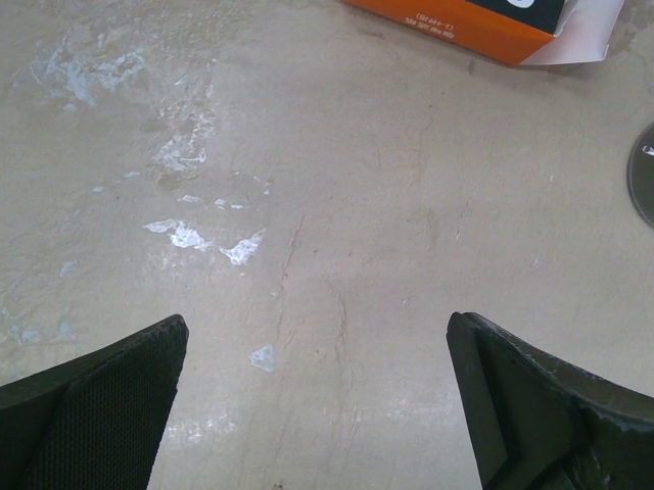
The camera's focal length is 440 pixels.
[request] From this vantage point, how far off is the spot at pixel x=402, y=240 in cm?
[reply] 28.5cm
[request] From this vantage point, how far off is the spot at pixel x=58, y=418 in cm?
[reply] 7.9cm
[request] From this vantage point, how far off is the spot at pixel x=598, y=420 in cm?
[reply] 6.5cm
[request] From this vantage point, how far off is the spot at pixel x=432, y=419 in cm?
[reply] 28.5cm
